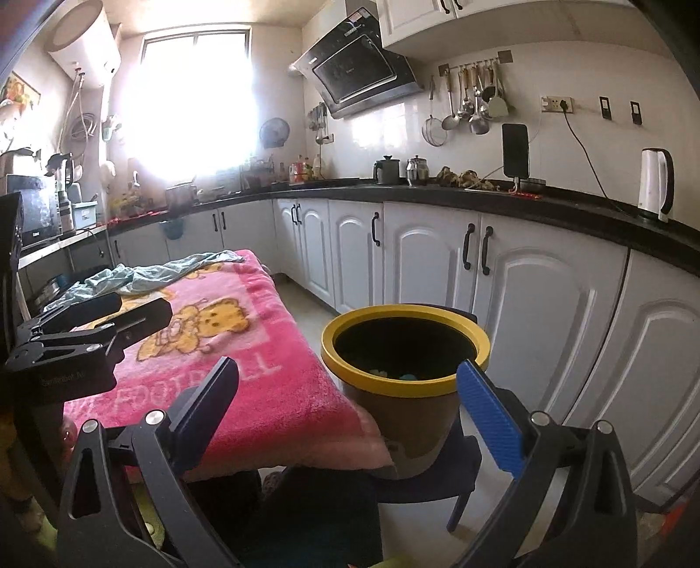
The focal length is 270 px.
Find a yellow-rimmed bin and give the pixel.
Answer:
[405, 380]

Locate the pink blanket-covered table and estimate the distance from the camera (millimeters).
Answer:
(245, 350), 347 millimeters

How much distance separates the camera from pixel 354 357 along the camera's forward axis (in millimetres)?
493

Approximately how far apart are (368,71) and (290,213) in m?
1.04

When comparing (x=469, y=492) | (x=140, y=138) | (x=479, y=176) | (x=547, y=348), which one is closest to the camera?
(x=469, y=492)

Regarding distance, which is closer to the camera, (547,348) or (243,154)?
(547,348)

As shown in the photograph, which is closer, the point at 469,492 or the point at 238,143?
the point at 469,492

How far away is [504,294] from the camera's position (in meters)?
0.60

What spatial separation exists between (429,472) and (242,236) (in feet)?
5.99

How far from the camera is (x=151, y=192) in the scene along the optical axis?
1687mm

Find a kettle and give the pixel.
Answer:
(654,184)

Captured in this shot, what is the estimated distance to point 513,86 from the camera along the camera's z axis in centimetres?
73.7

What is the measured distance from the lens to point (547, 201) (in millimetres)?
427

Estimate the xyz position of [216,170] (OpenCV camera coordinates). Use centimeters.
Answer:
(-114.5, -101.8, 198.0)

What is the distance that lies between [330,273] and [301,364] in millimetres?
1092

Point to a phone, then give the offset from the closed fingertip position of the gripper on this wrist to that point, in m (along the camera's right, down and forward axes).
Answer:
(514,149), offset (0.449, -0.409, 0.419)

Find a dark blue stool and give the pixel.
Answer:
(442,476)

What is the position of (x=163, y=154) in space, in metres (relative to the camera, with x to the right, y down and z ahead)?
(-1.551, -1.122, 1.662)

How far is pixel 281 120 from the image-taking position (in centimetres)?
211.8

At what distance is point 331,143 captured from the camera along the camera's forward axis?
200.7cm

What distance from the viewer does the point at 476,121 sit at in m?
0.97

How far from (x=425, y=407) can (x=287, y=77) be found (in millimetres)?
2889
